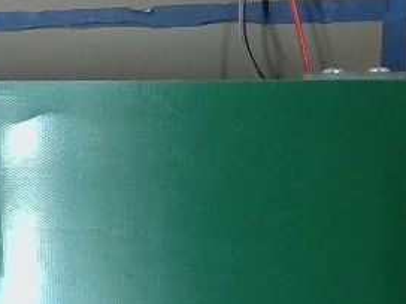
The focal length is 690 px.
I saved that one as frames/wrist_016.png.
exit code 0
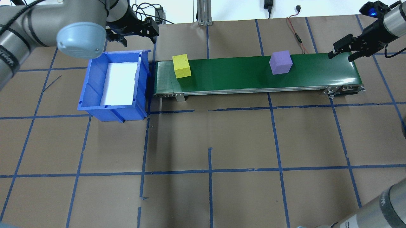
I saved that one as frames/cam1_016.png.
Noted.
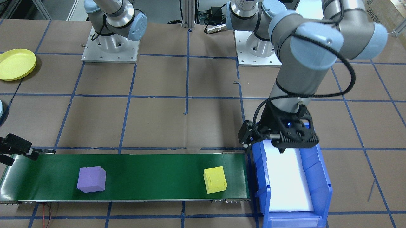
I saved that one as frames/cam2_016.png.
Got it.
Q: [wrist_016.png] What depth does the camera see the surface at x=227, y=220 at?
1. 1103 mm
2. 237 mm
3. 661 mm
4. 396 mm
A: 2
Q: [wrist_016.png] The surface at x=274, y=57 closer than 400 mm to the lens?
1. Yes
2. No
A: 1
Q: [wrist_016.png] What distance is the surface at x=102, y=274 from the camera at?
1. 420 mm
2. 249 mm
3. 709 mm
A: 2
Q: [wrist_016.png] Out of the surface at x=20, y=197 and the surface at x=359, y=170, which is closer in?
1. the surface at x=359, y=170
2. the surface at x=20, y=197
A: 1
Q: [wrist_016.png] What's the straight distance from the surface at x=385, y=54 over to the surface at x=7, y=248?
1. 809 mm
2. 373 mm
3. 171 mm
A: 3
